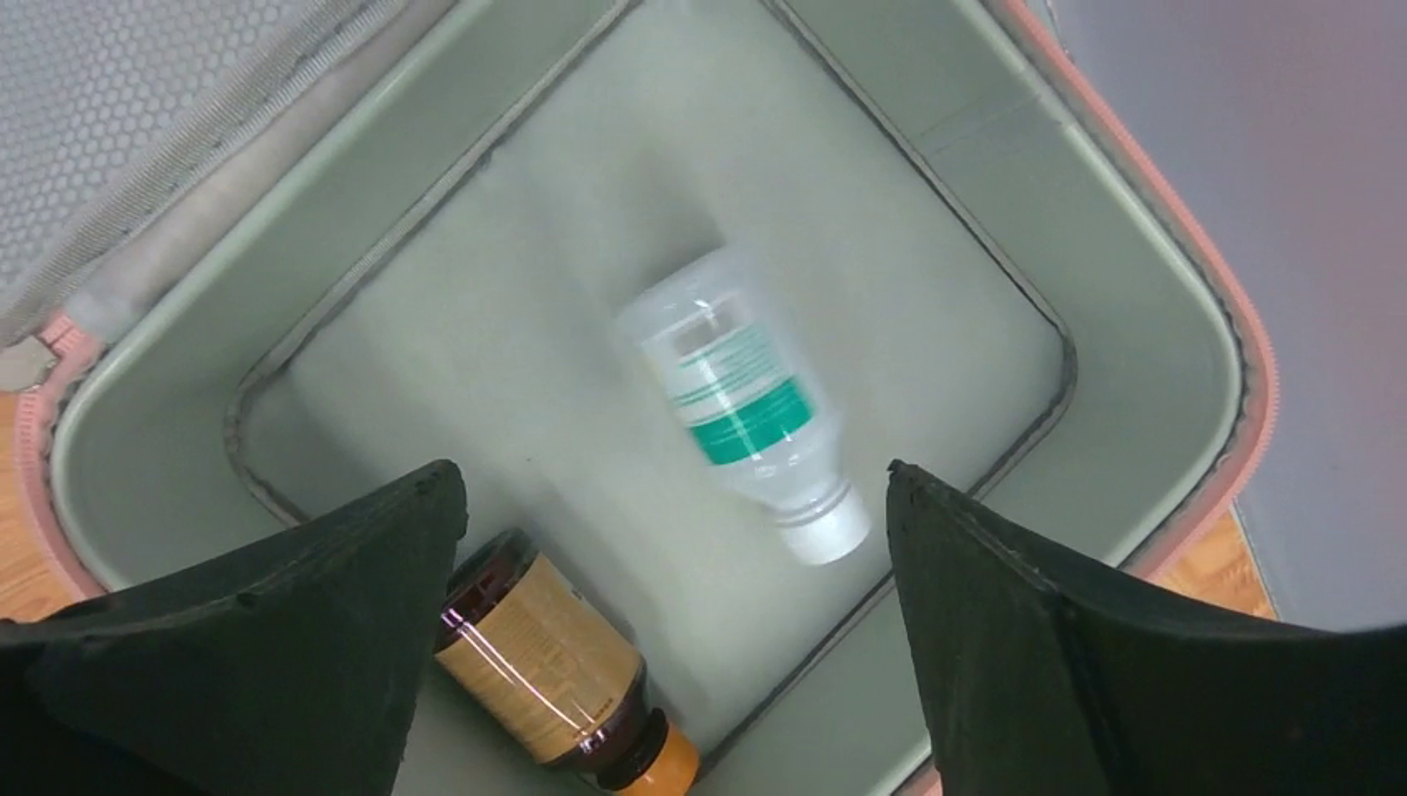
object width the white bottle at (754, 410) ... 4.1 centimetres
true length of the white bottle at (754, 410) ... 11.1 centimetres
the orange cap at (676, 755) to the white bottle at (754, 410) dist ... 11.9 centimetres
